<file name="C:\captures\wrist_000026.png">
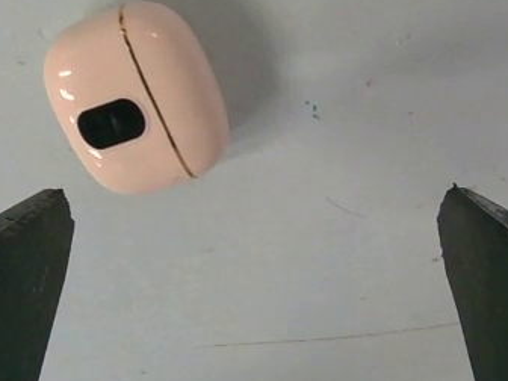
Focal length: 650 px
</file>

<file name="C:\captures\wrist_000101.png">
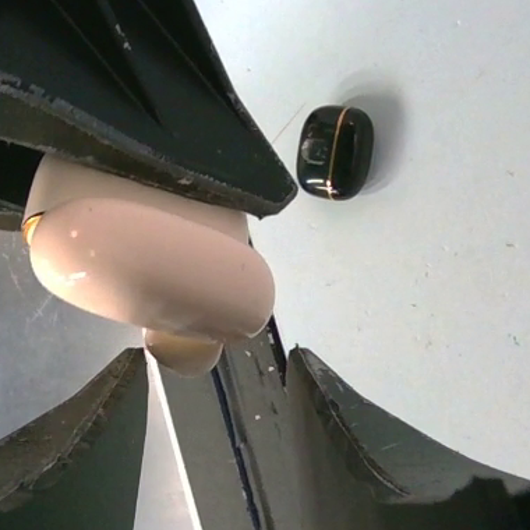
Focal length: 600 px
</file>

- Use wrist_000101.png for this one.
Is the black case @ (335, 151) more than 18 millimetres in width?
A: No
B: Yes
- B
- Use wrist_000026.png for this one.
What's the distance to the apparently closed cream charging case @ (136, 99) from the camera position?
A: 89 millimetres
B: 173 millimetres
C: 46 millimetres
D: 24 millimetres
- B
